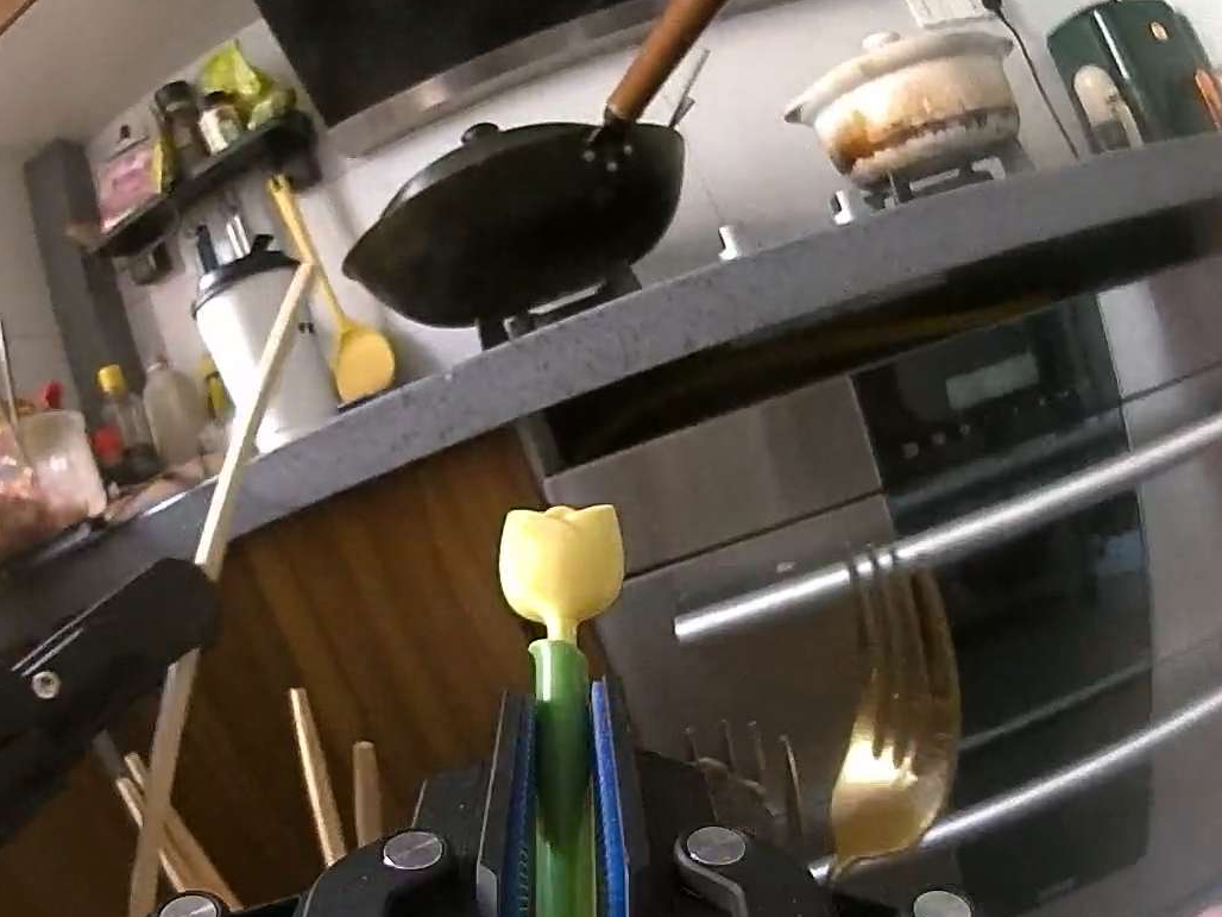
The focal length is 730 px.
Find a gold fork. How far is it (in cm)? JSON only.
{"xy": [893, 729], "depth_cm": 12.1}
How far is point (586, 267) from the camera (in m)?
0.641
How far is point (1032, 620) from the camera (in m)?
0.427
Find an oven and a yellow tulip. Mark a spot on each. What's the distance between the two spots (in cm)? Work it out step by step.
Oven: at (1041, 551), depth ~ 41.4 cm
Yellow tulip: at (562, 563), depth ~ 14.2 cm
Difference in the image plane ~ 31.6 cm
Depth difference = 41.4 - 14.2 = 27.2 cm
Straight-line distance = sqrt(difference in the image plane**2 + depth difference**2) = sqrt(31.6**2 + 27.2**2) = 41.7 cm
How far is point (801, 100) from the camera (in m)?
0.630
